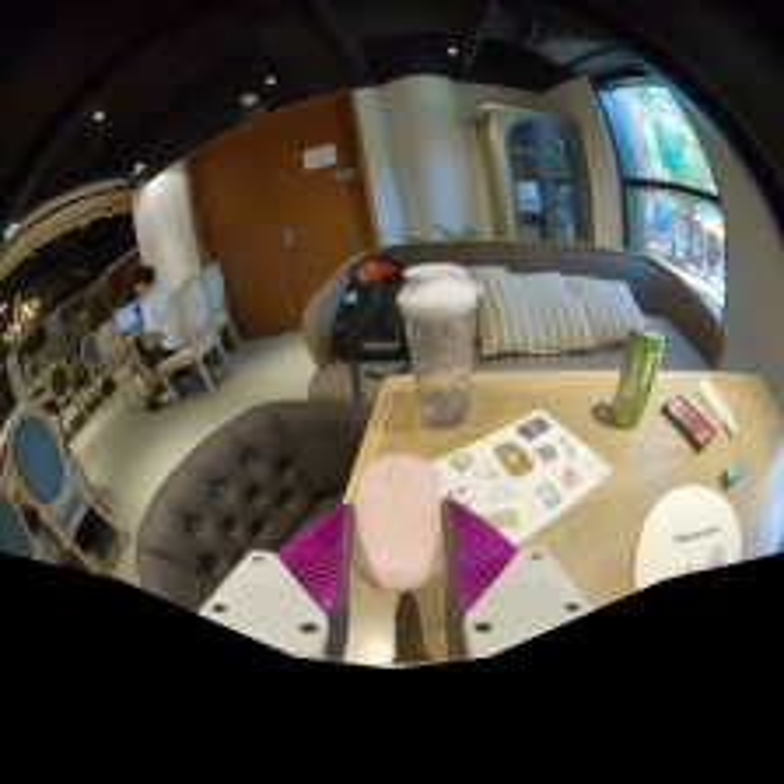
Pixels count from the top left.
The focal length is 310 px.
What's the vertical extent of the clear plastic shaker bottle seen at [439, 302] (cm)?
21

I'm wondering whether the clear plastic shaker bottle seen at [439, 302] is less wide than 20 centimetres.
yes

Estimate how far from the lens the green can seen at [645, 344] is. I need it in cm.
29

